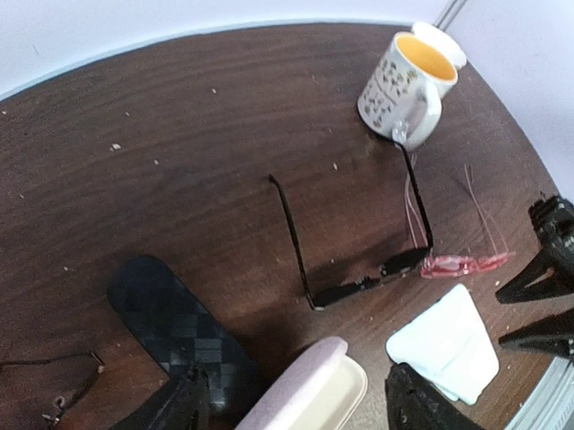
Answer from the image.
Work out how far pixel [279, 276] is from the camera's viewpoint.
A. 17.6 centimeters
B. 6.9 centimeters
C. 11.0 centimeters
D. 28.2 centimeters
D

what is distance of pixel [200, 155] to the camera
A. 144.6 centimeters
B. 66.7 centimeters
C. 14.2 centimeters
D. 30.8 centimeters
D

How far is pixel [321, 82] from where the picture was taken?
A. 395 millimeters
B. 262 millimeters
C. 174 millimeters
A

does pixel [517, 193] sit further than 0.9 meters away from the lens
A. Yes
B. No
B

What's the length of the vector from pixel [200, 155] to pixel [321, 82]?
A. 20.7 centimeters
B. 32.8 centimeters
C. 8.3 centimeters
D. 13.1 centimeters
A

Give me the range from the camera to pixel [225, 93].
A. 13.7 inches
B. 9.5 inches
A

